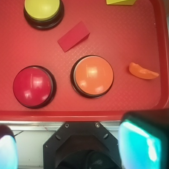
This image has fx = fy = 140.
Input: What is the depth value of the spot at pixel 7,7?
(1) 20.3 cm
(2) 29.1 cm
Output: 2
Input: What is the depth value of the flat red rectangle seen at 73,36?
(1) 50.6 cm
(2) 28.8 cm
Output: 2
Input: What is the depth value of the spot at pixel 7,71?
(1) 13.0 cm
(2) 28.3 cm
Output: 2
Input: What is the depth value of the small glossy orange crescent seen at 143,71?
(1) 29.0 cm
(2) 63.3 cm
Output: 1
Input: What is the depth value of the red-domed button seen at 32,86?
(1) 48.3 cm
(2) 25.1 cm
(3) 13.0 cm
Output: 2
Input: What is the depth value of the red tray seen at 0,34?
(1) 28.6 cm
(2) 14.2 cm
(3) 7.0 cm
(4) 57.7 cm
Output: 1
